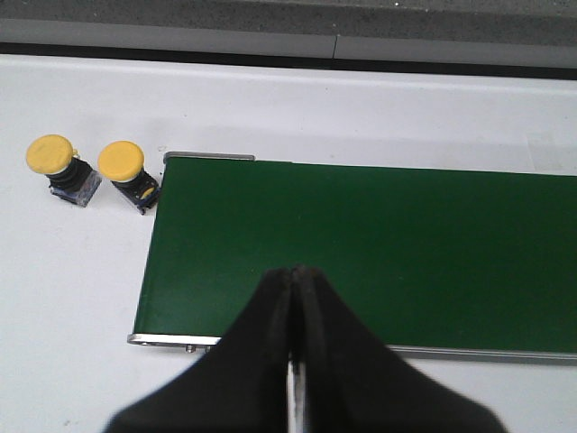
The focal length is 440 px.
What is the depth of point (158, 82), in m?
0.501
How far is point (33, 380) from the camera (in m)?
0.367
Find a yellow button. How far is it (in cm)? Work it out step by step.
Pixel: (121, 160)
Endpoints: (106, 176), (136, 145)
Size in the image = sqrt((136 - 106)^2 + (176 - 145)^2) = 43 px
Real size: about 3.6 cm
Distance = focal length * real size / size in the image = 440 * 3.6 / 43 = 36.8 cm
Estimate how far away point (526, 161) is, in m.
0.468
